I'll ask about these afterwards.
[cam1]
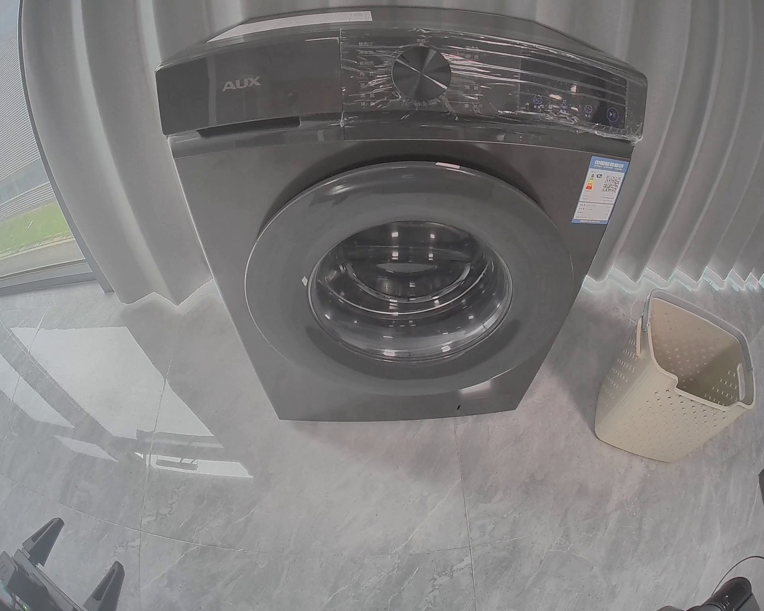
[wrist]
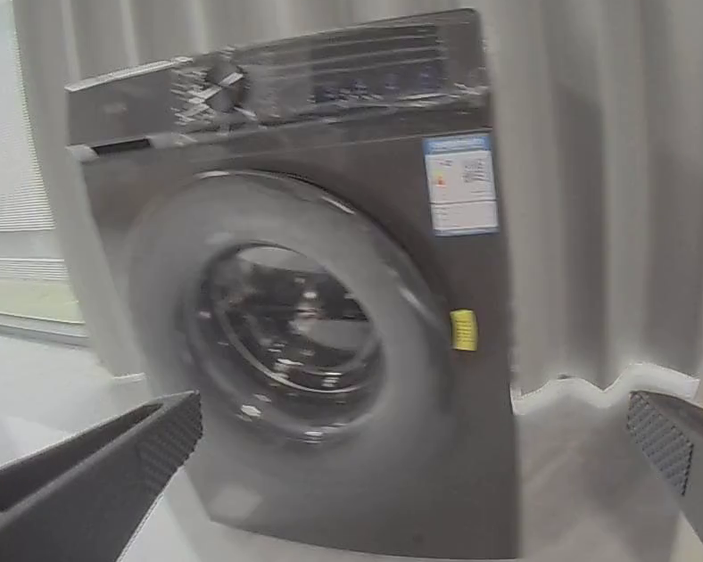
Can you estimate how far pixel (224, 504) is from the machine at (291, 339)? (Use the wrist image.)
0.391 meters
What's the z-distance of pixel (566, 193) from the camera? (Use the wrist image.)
0.888 meters
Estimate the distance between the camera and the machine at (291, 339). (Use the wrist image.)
0.728 meters
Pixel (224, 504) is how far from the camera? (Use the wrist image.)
0.862 meters
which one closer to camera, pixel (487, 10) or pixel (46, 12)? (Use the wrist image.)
pixel (487, 10)
